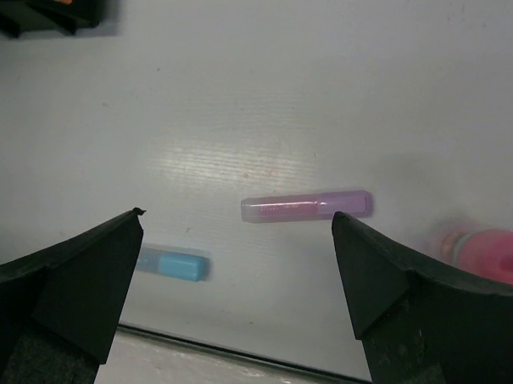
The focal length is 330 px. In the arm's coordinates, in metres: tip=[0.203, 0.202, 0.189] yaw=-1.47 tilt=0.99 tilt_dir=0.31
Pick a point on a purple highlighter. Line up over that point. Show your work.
Purple highlighter: pixel (307, 207)
Spot straight below the gripper: (300, 214)
Error right in the image ≈ 0.007 m
Error up in the image ≈ 0.006 m
Image right, in the arm's axes = (cos(yaw), sin(yaw)) = (cos(-1.47), sin(-1.47)) = (0.101, -0.995)
Image up, in the arm's axes = (-sin(yaw), cos(yaw)) = (0.995, 0.101)
Move = error right * image right + error up * image up = 0.007 * (0.101, -0.995) + 0.006 * (0.995, 0.101) = (0.007, -0.006) m
New position = tip + move = (0.203, 0.202) + (0.007, -0.006) = (0.210, 0.196) m
Distance to move = sqrt(0.007^2 + (-0.006)^2) = 0.009 m
Lined up before the move (within 0.02 m)? 0.009 < 0.02, so yes
